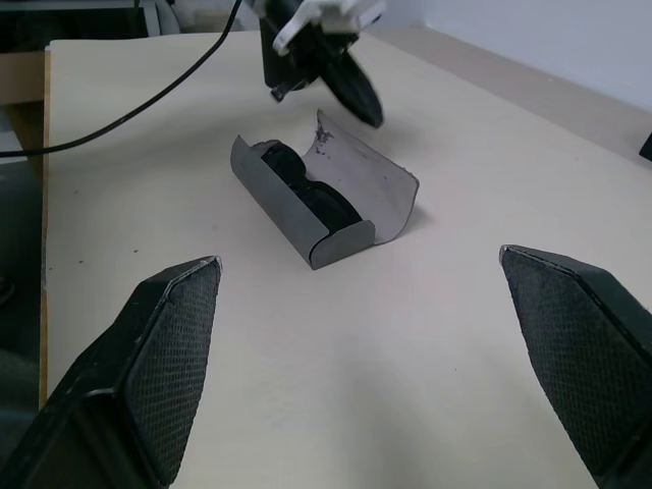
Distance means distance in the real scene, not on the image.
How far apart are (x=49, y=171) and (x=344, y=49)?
29.5 centimetres

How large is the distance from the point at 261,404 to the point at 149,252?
0.504 feet

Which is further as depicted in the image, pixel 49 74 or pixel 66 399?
pixel 49 74

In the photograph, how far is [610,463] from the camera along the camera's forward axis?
0.209 feet

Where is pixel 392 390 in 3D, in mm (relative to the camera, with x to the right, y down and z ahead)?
(40, 81, 220)

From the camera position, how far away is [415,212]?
35.2 cm

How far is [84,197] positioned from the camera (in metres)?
0.348

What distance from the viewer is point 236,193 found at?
0.362 meters

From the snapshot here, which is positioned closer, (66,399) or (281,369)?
(66,399)

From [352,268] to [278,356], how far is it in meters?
0.092

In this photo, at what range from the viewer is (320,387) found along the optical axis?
8.71 inches

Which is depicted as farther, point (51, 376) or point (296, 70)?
point (296, 70)

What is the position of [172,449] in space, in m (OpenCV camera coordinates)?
(-0.025, 0.036, 0.068)

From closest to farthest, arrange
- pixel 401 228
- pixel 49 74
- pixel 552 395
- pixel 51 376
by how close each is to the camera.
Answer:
pixel 552 395
pixel 51 376
pixel 401 228
pixel 49 74

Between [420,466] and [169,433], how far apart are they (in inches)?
6.22

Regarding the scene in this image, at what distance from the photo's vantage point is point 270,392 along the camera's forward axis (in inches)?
8.59

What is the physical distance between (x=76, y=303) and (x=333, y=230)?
18.0cm

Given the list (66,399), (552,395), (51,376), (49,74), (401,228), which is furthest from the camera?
(49,74)

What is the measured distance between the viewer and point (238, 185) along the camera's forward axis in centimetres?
37.0

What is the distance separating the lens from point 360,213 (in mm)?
347

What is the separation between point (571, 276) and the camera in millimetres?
74

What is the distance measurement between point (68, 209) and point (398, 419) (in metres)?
0.307

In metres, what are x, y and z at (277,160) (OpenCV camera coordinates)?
(-0.038, -0.073, 0.356)
